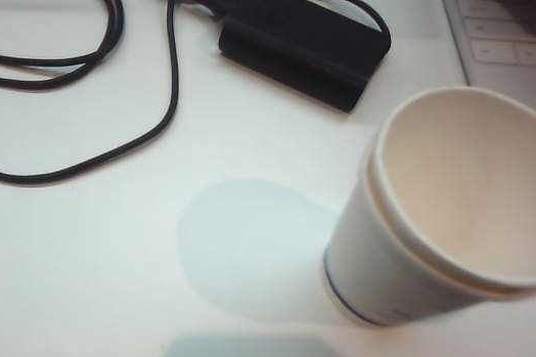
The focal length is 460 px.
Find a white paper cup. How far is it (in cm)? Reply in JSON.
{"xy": [446, 153], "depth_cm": 17.3}
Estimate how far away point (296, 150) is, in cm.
26.2
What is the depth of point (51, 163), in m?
0.242
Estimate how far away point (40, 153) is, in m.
0.243
